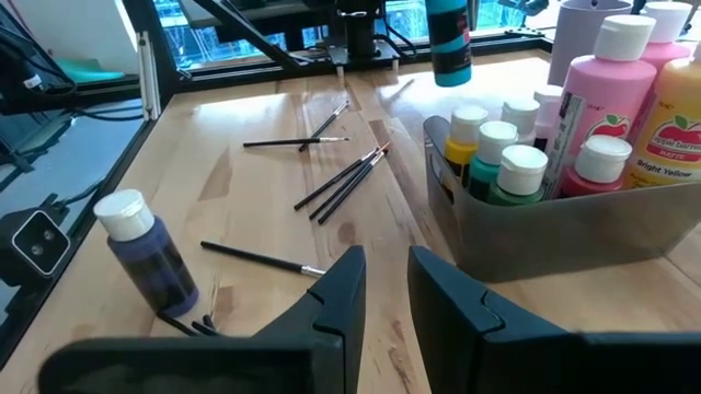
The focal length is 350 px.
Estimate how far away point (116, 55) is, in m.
3.134
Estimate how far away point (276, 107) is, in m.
0.566
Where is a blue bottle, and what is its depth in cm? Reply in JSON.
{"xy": [444, 26], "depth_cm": 29.9}
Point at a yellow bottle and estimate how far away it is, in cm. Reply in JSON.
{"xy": [665, 158], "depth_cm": 23.8}
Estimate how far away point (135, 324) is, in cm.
26.0
